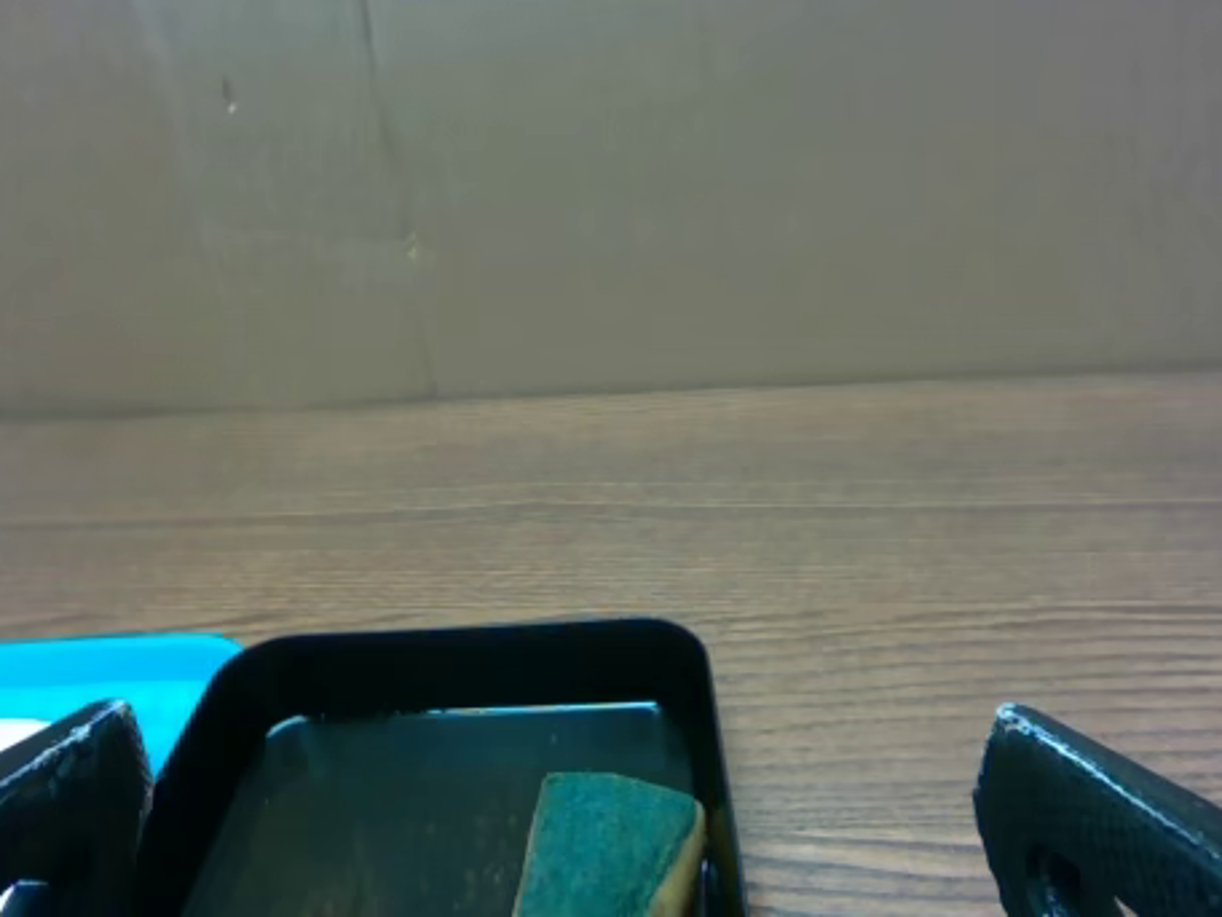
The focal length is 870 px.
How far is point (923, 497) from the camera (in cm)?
47.0
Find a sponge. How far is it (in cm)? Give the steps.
Pixel: (604, 845)
Endpoints: (529, 844), (700, 844)
Size in pixels = 700 − 529 = 171 px
Physical size ≈ 5.2 cm
Distance = focal length × physical size / size in pixels = 870 × 5.2 / 171 = 26.5 cm
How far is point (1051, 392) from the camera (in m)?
0.567
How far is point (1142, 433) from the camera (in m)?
0.509
